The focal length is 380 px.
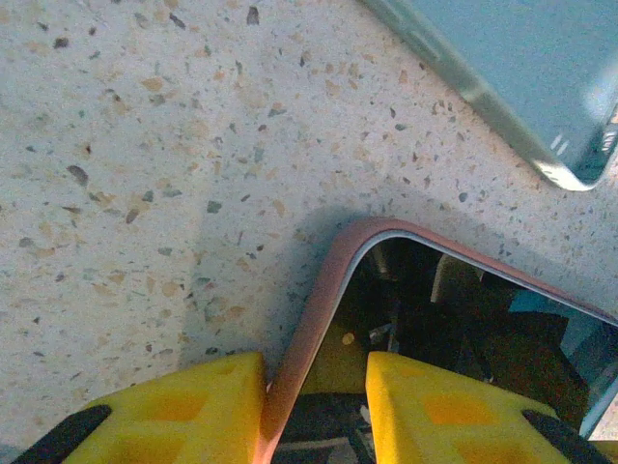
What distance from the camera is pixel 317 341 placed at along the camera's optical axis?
0.09 meters

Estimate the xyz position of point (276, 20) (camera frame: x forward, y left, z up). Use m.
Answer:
(0.079, 0.007, 0.045)

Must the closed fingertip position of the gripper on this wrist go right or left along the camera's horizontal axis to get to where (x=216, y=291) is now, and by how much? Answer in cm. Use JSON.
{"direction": "left", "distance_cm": 2.2}

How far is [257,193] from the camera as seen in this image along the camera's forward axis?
84mm

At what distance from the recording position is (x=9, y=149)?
64mm

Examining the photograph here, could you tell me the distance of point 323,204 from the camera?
92 mm

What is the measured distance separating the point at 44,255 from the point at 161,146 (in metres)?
0.03

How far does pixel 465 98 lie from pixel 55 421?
124 mm

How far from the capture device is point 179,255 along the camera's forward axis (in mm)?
79

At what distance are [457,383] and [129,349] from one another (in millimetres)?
66

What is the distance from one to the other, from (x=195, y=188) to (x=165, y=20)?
0.105 ft

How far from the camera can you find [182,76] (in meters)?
0.07

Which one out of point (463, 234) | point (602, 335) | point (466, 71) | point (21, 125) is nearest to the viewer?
point (21, 125)

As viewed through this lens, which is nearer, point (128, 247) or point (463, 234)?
point (128, 247)

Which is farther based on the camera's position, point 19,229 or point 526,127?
point 526,127

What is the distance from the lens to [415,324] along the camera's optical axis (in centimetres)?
10.1

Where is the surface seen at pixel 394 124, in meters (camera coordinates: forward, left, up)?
(0.097, -0.022, 0.028)

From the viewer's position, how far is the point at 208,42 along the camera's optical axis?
7.4 cm

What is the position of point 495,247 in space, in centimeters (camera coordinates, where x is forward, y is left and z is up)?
(12.3, -6.2, -0.5)

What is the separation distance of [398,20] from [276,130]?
0.125ft

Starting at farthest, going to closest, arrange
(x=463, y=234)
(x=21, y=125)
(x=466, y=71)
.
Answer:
(x=463, y=234), (x=466, y=71), (x=21, y=125)

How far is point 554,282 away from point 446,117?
0.279ft

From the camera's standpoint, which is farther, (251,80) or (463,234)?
(463,234)

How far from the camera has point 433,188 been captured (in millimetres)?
107

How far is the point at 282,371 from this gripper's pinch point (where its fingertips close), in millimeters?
8

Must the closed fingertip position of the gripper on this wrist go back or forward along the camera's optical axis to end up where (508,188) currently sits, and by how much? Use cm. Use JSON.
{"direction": "forward", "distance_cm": 2.8}

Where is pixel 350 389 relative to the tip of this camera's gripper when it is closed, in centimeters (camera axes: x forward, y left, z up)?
(0.3, -0.9, -0.6)
